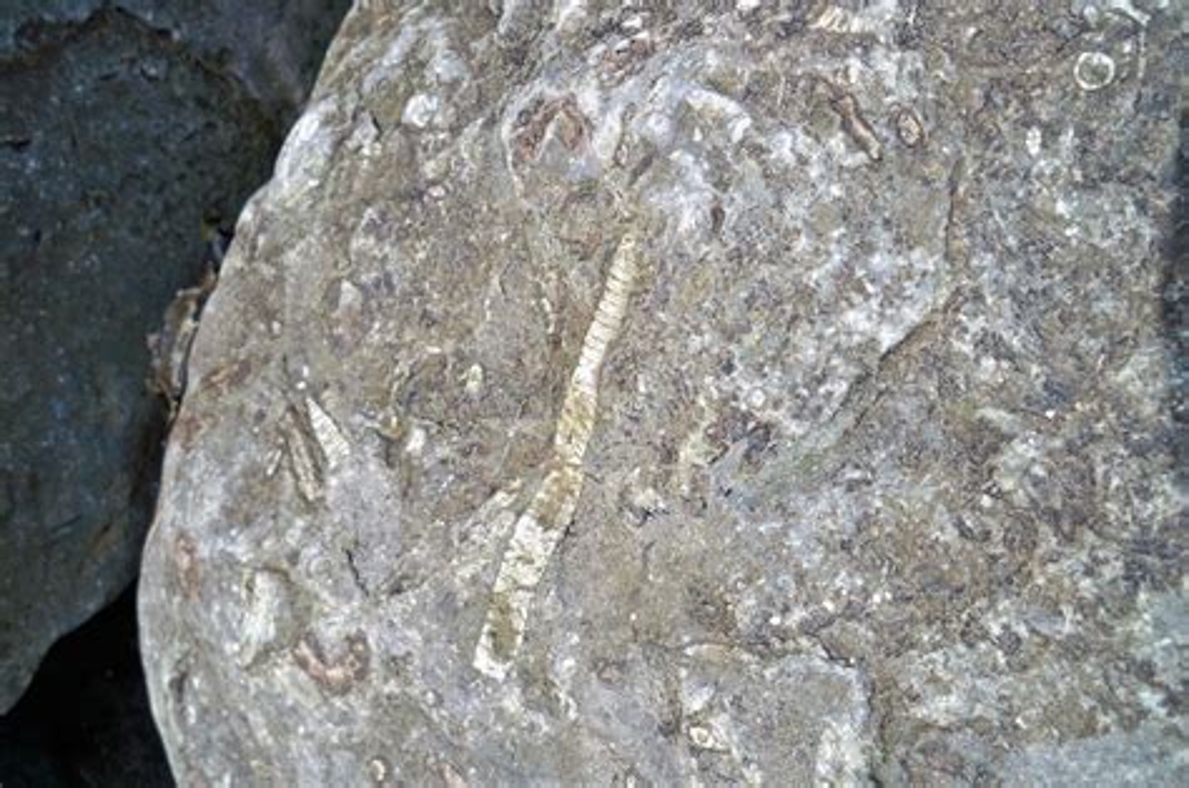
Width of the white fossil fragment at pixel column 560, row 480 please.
roughly 0.6 cm
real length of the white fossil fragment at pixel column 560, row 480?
roughly 7.8 cm
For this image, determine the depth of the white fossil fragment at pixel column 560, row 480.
roughly 39.7 cm
